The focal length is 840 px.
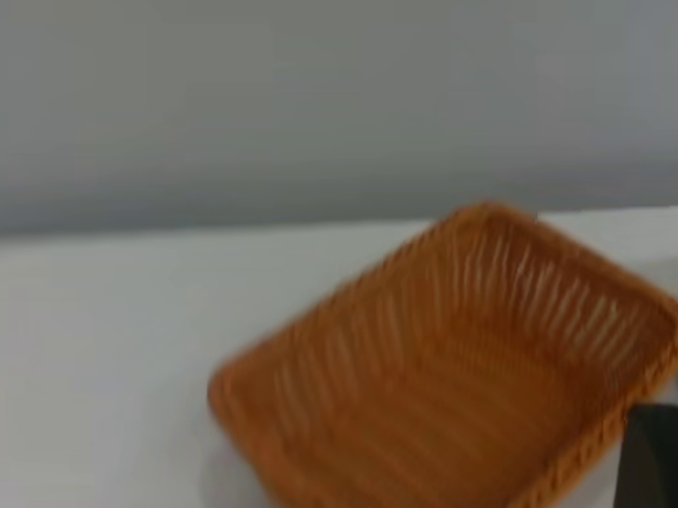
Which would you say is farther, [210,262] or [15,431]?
[210,262]

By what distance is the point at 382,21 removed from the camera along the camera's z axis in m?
0.70

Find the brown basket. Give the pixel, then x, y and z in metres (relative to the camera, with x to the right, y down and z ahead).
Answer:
[451,397], at (0.081, 0.103, 0.601)

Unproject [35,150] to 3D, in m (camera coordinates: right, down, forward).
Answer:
(-0.255, -0.087, 0.727)

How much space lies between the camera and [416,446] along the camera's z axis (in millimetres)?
568

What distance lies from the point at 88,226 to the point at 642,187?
1.812 feet

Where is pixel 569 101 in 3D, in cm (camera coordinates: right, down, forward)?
(21.4, -14.2, 78.3)

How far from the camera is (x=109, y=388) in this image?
0.61 m

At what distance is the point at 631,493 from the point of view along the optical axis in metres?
0.11

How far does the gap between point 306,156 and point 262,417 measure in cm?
31.0

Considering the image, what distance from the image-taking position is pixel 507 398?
60.1 centimetres

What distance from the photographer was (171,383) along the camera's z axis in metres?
0.62

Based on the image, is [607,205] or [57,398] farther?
[607,205]

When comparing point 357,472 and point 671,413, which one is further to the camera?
point 357,472

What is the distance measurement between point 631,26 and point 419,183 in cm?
23.3

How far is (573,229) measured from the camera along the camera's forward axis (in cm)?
76.7

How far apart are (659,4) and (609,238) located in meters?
0.20

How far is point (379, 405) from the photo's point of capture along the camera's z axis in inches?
23.41
